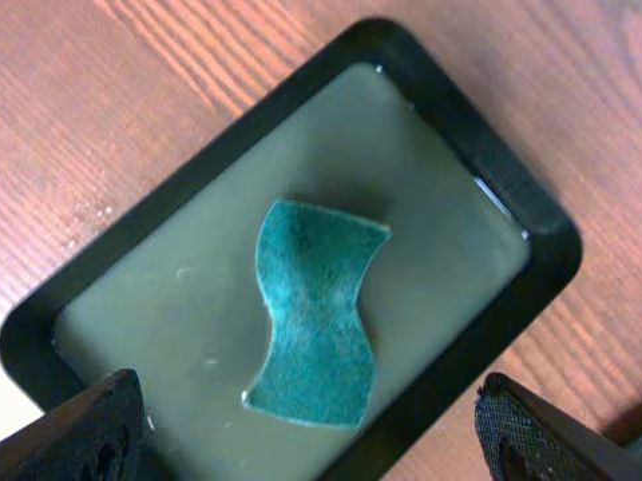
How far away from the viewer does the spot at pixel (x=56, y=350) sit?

23cm

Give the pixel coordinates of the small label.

I can't answer that: there isn't a small label in the photo.

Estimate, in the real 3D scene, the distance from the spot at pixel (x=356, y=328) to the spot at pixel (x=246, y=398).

7cm

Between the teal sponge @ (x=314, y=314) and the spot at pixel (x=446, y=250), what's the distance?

10cm

